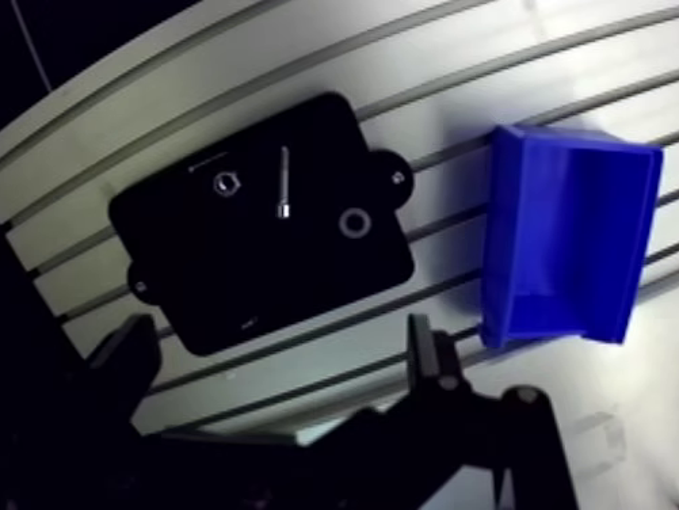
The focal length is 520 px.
Prompt: What's the depth to the surface at [672, 474], in inches?
Response: approx. 19.1 inches

Prompt: Of the surface at [594, 388] and the surface at [167, 163], which is a longer way from the camera?
Response: the surface at [594, 388]

Prompt: what is distance between the surface at [672, 474] and the surface at [437, 240]
I need it in inches.
Response: approx. 17.0 inches

Prompt: For this image, determine the depth of the surface at [527, 90]. I need it in inches.
Response: approx. 13.6 inches

